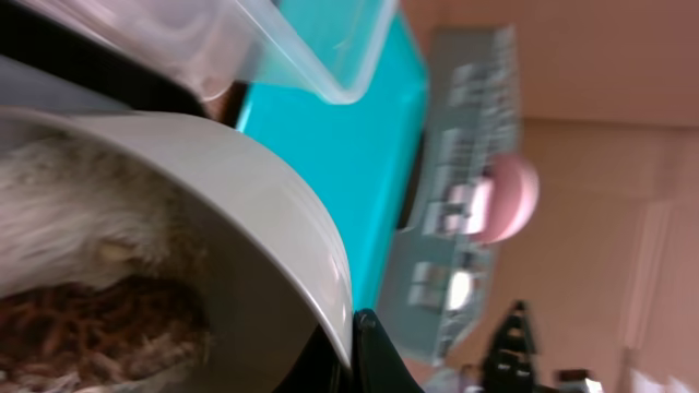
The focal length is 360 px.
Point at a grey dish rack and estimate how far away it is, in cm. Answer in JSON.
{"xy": [472, 129], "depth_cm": 48.9}
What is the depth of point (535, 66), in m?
0.81
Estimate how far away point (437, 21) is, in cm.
54.6
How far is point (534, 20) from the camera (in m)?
0.67
